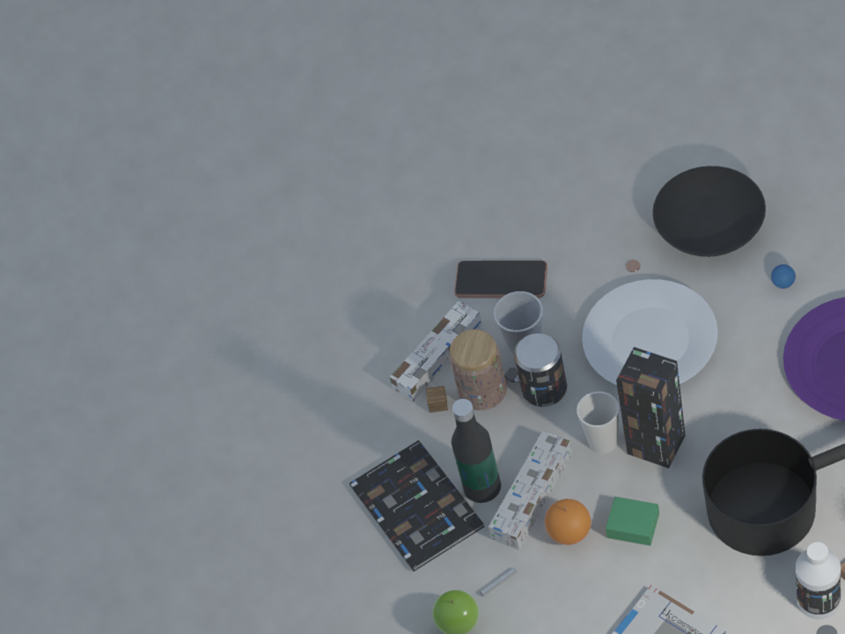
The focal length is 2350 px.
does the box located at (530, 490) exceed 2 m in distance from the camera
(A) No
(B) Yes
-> B
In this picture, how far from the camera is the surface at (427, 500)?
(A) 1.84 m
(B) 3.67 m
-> B
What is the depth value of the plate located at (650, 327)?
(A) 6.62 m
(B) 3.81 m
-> B
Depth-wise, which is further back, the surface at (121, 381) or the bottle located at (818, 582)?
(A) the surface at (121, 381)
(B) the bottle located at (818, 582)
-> A
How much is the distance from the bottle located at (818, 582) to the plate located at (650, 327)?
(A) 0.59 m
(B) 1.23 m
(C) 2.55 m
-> A
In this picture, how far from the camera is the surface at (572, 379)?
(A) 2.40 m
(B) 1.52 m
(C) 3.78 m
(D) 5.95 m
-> C
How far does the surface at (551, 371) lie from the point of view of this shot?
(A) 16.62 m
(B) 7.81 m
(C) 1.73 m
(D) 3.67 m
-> D
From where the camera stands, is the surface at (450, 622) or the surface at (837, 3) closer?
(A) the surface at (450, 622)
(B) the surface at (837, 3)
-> A
